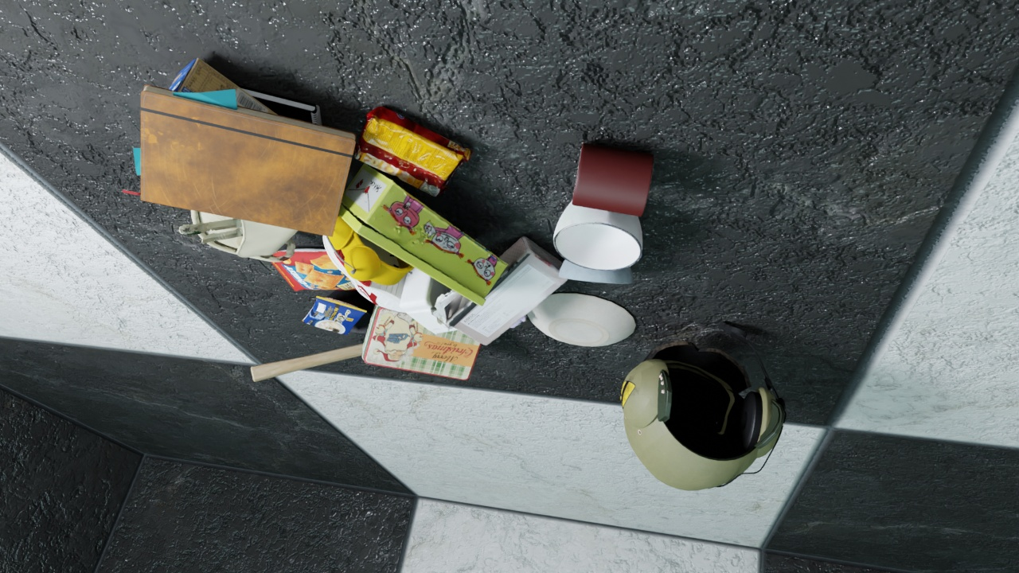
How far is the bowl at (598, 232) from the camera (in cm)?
95.2
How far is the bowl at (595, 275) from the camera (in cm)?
104.0
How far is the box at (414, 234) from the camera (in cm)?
99.9
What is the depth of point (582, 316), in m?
1.25
